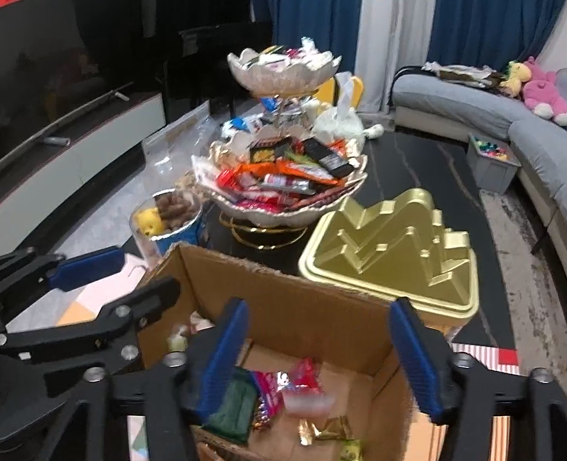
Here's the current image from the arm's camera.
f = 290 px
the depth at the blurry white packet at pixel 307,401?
0.28 m
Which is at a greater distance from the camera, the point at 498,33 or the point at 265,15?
the point at 265,15
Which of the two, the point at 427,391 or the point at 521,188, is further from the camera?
the point at 521,188
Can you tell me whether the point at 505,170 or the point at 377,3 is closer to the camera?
the point at 505,170
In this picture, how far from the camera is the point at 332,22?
1.89 m
